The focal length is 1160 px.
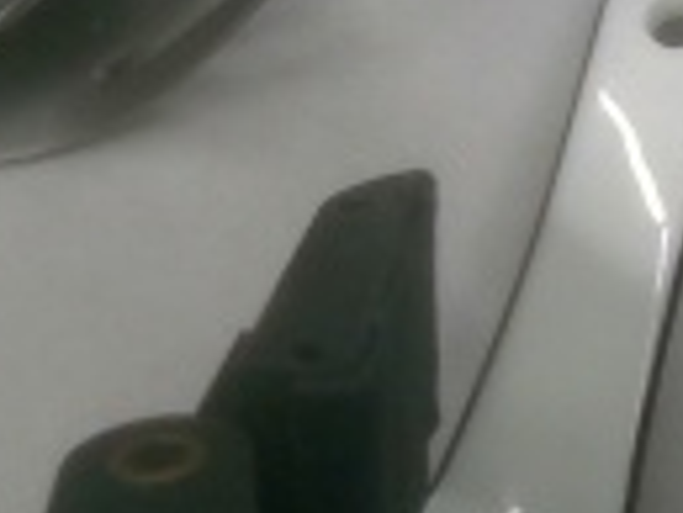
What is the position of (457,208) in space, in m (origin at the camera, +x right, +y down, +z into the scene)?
(0.013, -0.005, 0.123)

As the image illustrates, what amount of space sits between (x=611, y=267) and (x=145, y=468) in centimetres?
5.1

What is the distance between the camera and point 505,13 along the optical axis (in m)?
0.126

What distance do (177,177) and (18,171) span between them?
1.9cm

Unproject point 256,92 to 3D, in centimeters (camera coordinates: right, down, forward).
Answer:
(-0.9, -1.9, 13.3)

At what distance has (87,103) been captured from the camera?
13.8cm

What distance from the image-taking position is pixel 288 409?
0.071 metres

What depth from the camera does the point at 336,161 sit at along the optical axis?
12.8 cm

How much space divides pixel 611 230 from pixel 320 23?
1.78 inches

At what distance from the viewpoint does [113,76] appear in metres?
0.138

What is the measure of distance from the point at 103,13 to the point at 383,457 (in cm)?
8.3

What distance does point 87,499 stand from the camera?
0.220 ft

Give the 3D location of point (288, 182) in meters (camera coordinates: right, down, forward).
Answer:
(-0.005, -0.008, 0.129)

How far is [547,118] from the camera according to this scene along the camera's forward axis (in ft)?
0.401

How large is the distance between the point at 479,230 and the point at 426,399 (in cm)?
2.9

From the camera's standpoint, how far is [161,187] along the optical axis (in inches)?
5.27

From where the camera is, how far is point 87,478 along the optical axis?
0.069m

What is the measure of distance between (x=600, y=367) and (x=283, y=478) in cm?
4.1
